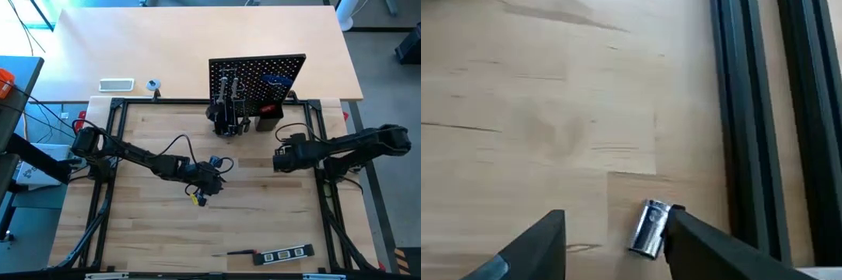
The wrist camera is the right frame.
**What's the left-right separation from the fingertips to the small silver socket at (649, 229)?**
0.021 meters right.

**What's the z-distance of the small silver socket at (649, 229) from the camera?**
0.172 meters.

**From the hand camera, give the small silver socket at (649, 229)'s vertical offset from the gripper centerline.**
0.035 meters down.

